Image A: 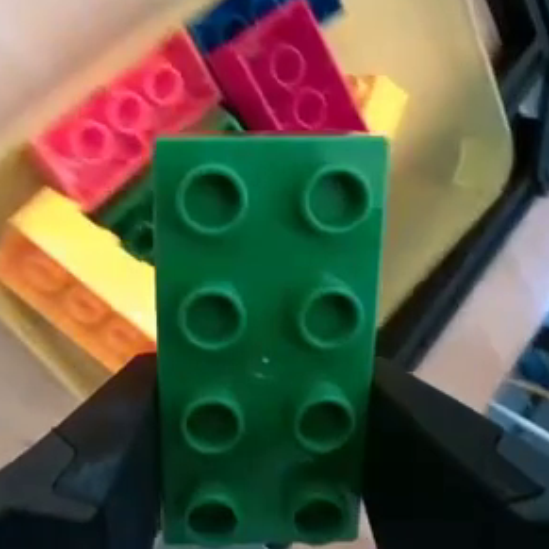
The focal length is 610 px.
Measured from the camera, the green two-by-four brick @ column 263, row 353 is 8.8 centimetres away.
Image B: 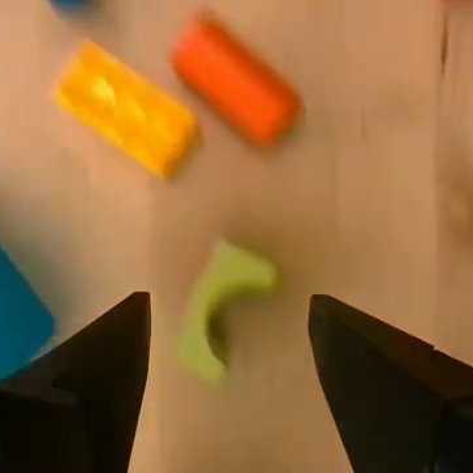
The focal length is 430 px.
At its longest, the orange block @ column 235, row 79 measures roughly 6.4 centimetres.
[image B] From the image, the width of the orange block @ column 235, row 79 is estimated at 3.0 centimetres.
